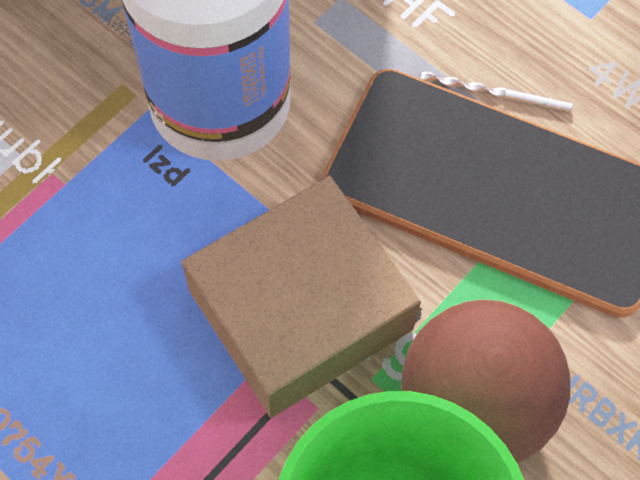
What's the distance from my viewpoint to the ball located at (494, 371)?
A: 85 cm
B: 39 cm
B
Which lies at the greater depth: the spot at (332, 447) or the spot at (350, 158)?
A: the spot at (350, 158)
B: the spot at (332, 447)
A
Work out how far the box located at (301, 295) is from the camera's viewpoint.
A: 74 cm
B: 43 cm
B
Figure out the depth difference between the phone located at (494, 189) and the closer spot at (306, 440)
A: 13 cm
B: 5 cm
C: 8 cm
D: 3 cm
A
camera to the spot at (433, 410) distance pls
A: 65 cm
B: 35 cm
B
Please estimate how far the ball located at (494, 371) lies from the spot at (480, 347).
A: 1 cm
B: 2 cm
A
